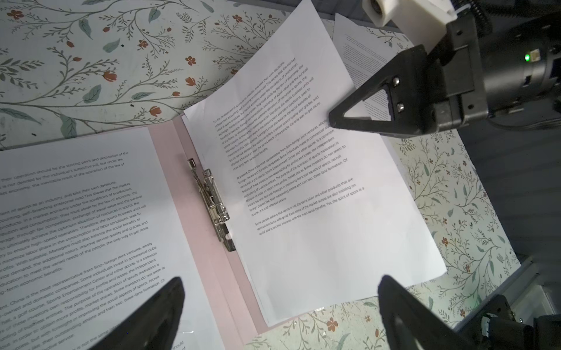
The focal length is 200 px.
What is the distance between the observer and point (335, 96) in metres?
0.206

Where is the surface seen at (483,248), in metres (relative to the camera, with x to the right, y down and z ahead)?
(0.498, 0.169, 0.482)

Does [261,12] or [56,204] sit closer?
[56,204]

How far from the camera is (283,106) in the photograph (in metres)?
0.233

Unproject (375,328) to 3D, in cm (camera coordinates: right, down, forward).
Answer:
(15.7, 23.8, 32.4)

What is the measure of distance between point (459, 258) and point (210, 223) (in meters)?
0.540

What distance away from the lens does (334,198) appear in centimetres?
21.7

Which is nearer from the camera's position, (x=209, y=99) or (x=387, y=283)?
(x=387, y=283)

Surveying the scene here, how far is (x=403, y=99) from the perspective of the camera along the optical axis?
0.566ft

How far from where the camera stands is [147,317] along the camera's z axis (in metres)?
0.069

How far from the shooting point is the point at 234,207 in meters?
0.275

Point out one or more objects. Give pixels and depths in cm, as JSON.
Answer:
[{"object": "silver clip", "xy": [211, 200], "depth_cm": 27.4}]

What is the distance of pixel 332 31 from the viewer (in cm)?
50.4

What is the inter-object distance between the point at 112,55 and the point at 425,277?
48.1cm

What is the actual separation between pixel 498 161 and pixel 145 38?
91.1 cm

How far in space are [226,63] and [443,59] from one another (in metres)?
0.326

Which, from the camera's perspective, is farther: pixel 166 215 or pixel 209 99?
pixel 209 99

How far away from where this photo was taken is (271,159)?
0.246 m
